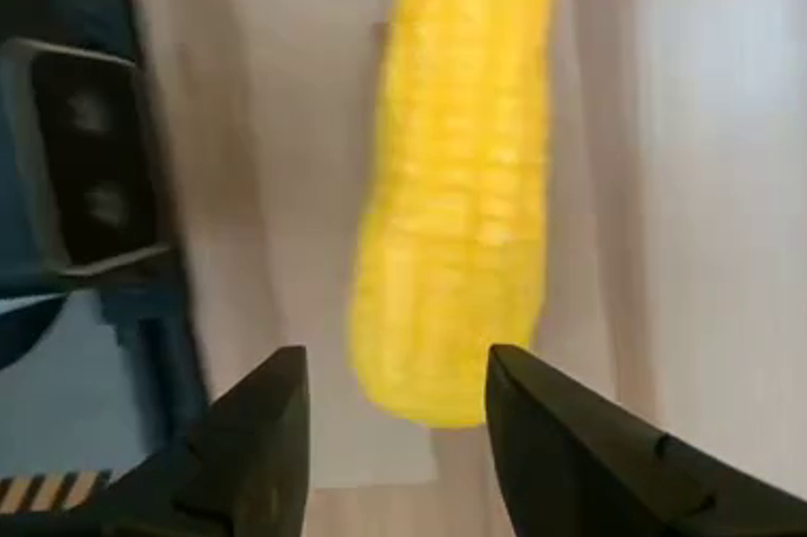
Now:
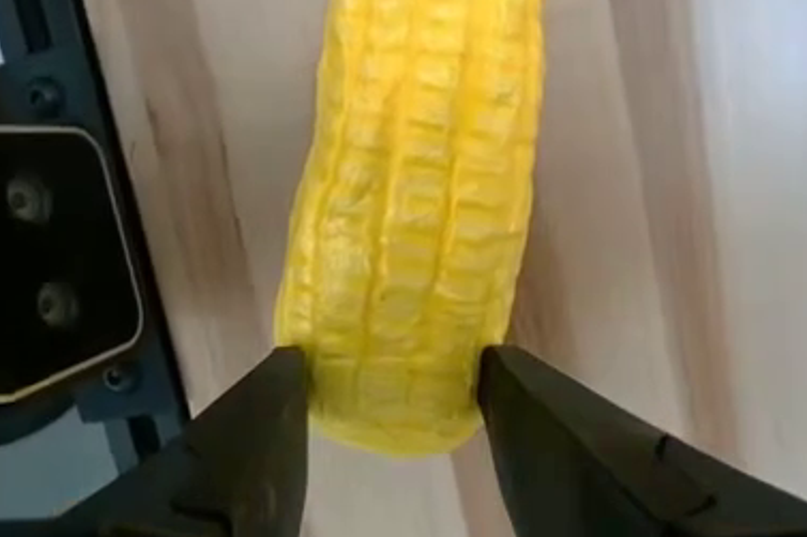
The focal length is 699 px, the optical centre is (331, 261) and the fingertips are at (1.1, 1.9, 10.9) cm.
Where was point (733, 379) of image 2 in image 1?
[649, 316]
